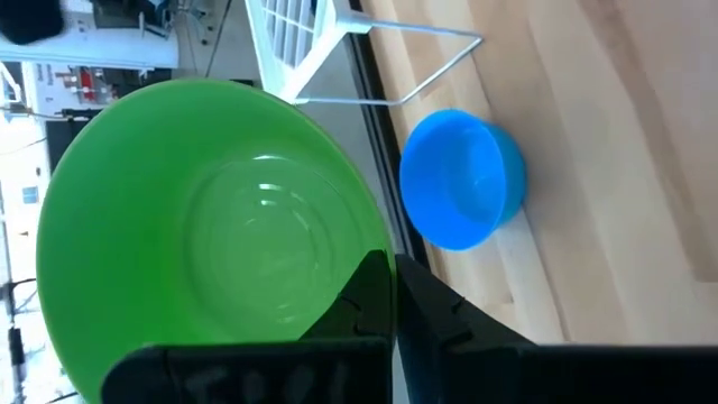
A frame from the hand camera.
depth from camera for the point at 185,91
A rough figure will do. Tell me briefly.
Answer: 0.11 meters, roughly.
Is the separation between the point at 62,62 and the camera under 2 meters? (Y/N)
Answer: N
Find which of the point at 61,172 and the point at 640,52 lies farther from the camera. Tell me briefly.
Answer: The point at 640,52 lies farther out.
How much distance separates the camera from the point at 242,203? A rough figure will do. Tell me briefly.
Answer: It's about 0.14 meters away.
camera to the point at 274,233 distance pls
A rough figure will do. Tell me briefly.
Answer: Close to 0.14 meters.
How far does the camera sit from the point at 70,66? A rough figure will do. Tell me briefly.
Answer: About 4.14 meters from the camera.
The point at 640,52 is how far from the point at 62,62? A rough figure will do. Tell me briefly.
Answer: It comes to 5.42 meters.
